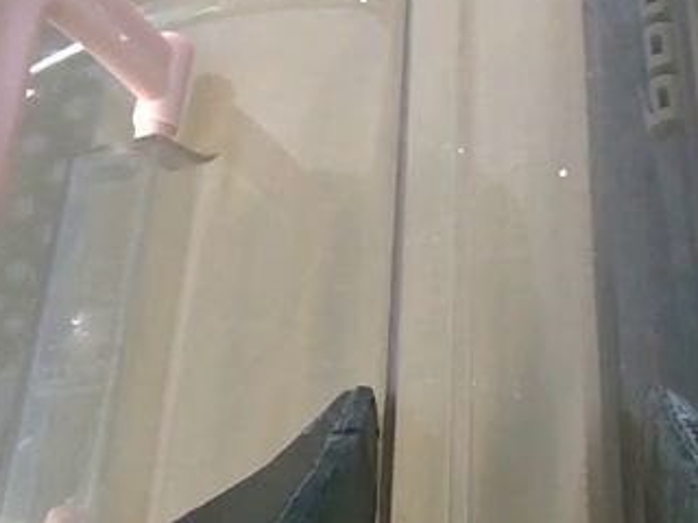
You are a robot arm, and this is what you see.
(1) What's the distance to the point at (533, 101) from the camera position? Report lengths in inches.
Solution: approx. 6.6 in
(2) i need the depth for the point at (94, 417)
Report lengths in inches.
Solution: approx. 8.2 in
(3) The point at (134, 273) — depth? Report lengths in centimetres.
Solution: approx. 21.7 cm
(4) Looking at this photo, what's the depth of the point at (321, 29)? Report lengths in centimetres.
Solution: approx. 22.0 cm
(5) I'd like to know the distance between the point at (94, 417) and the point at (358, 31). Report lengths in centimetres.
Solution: approx. 10.1 cm
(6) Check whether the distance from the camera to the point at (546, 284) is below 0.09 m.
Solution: no
